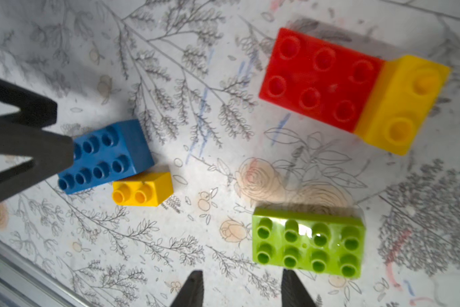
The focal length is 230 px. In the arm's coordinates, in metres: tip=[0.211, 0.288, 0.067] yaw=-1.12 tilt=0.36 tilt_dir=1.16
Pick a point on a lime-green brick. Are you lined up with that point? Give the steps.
Lime-green brick: at (308, 241)
Going straight down, the gripper lands at: (259, 230)
Error right in the image ≈ 0.028 m
Error up in the image ≈ -0.005 m
Image right, in the arm's axes = (cos(yaw), sin(yaw)) = (cos(-1.12), sin(-1.12)) = (0.436, -0.900)
Image up, in the arm's axes = (-sin(yaw), cos(yaw)) = (0.900, 0.436)
Move = error right × image right + error up × image up = 0.028 × (0.436, -0.900) + (-0.005) × (0.900, 0.436) = (0.008, -0.027) m
Goal = tip + move = (0.211, 0.288) + (0.008, -0.027) = (0.219, 0.261) m
Length of the move = √(0.008² + (-0.027)²) = 0.028 m
Lined up (within 0.02 m)? 0.028 ≥ 0.02, so no
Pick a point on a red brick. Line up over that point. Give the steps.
Red brick: at (316, 81)
Going straight down, the gripper lands at: (259, 230)
Error right in the image ≈ 0.027 m
Error up in the image ≈ 0.078 m
Image right, in the arm's axes = (cos(yaw), sin(yaw)) = (cos(-1.12), sin(-1.12)) = (0.436, -0.900)
Image up, in the arm's axes = (-sin(yaw), cos(yaw)) = (0.900, 0.436)
Move = error right × image right + error up × image up = 0.027 × (0.436, -0.900) + 0.078 × (0.900, 0.436) = (0.082, 0.010) m
Goal = tip + move = (0.211, 0.288) + (0.082, 0.010) = (0.293, 0.298) m
Length of the move = √(0.082² + 0.010²) = 0.083 m
Lined up before the move (within 0.02 m)? 0.083 ≥ 0.02, so no
